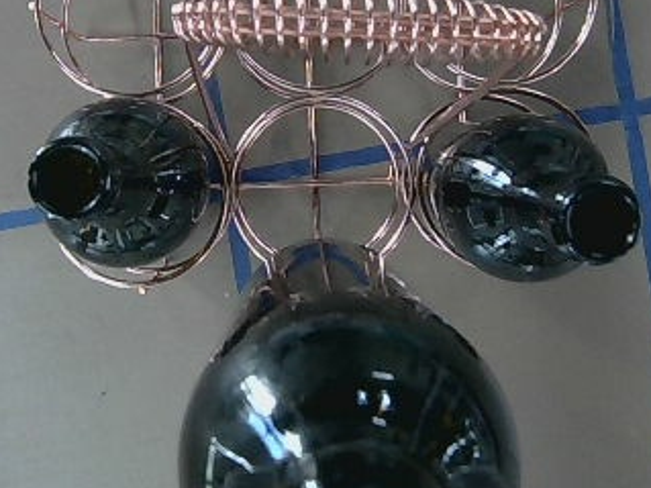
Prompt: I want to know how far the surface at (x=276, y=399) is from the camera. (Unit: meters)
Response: Looks like 0.18 m.

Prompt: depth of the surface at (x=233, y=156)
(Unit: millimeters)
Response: That's 537 mm.

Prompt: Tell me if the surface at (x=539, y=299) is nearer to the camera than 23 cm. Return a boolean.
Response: False

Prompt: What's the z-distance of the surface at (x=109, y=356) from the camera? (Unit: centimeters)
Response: 55 cm from the camera.

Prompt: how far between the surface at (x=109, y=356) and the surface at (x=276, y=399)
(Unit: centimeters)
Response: That's roughly 39 cm.

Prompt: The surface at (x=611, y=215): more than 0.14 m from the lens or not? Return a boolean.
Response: True

